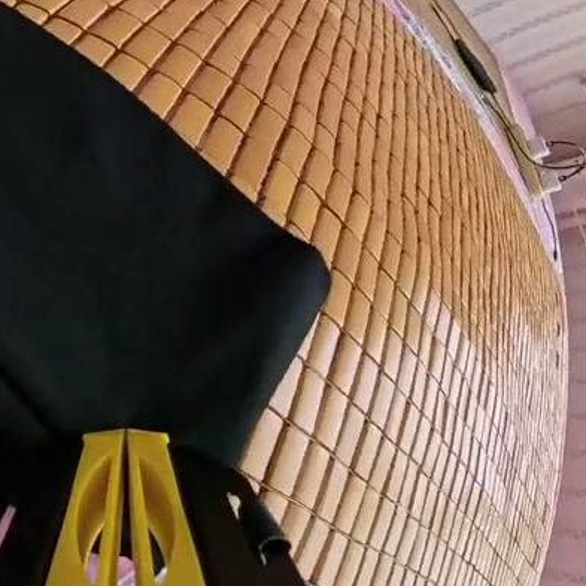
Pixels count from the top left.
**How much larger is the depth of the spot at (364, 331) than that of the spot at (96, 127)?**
Around 13.4cm

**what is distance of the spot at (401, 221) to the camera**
Around 43.2cm

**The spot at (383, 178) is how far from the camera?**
Around 44.2cm

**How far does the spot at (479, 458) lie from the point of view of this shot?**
Around 46.6cm

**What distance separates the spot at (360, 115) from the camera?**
Around 45.0cm

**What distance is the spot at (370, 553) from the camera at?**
Around 29.2cm

